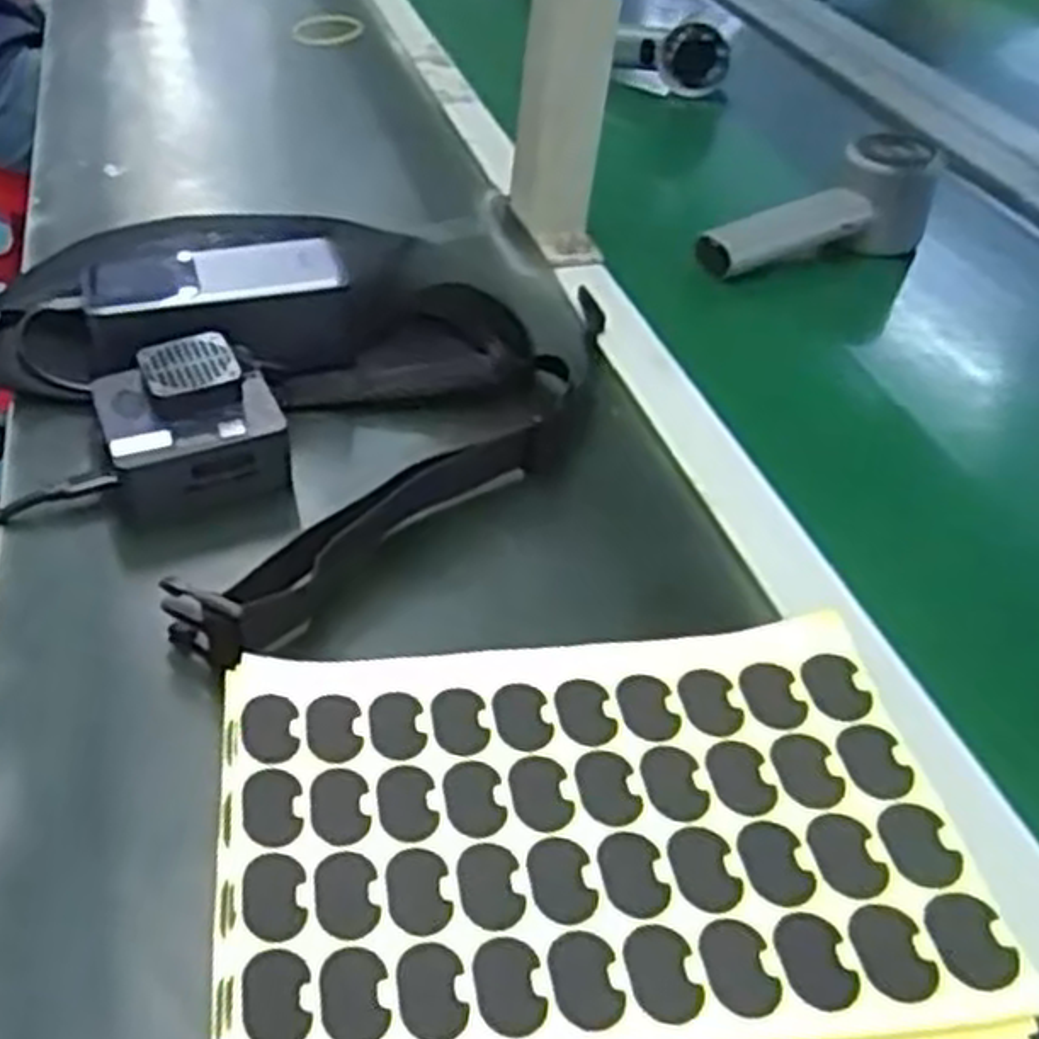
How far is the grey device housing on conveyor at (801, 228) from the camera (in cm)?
70.3
